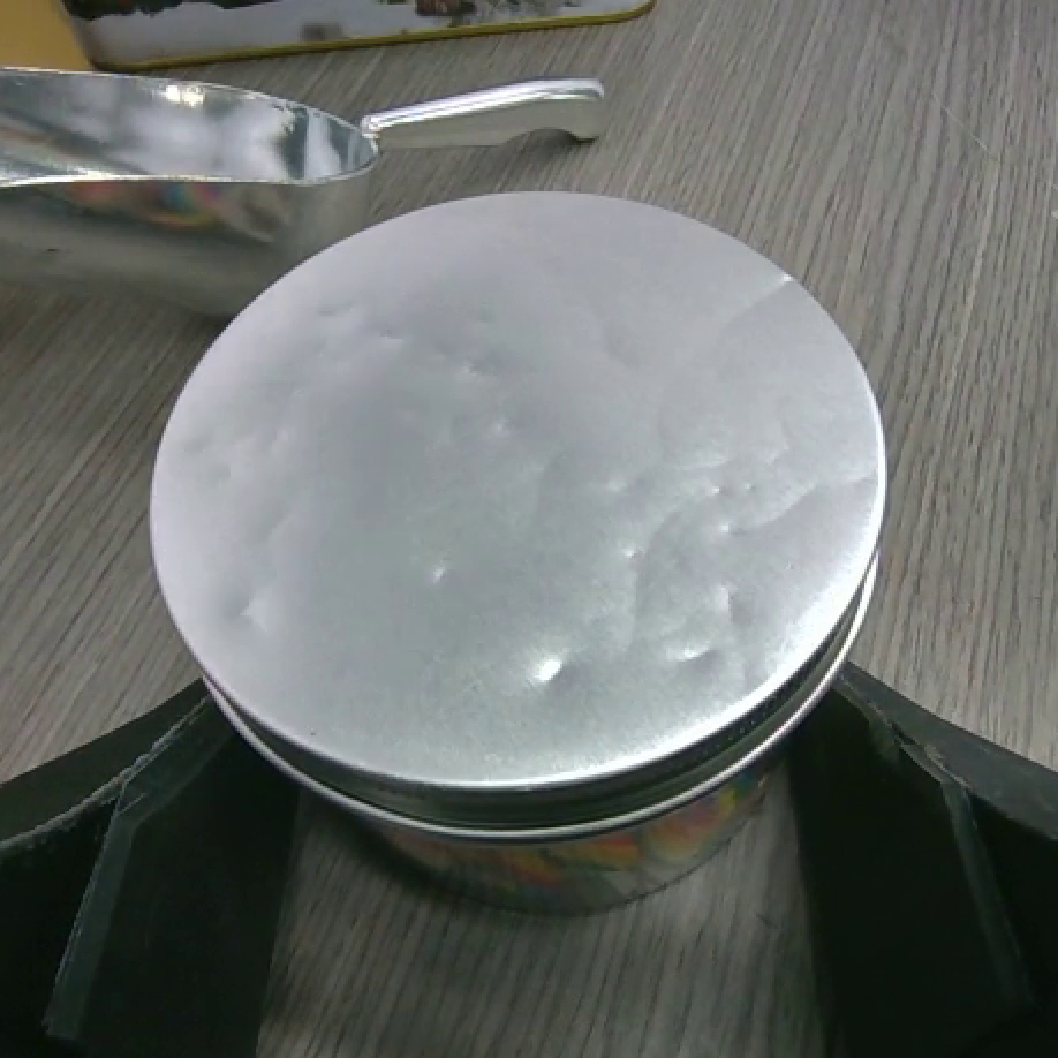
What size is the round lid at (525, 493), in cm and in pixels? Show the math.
Real size: about 7.7 cm
Edge pixels: (155, 563), (880, 428)
Apparent size = sqrt((880 - 155)^2 + (563 - 428)^2) = 737 px
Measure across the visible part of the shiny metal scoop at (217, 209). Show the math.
Real size: about 4.9 cm
Edge pixels: (215, 314), (220, 86)
Apparent size = sqrt((220 - 215)^2 + (314 - 86)^2) = 228 px
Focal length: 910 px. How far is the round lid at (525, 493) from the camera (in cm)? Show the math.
Depth = focal length * real size / apparent size = 910 * 7.7 / 737 = 9.5 cm
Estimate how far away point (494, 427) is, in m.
0.099
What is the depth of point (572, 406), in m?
0.100
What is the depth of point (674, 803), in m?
0.089
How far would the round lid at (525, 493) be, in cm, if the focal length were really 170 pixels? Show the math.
Depth = focal length * real size / apparent size = 170 * 7.7 / 737 = 1.8 cm
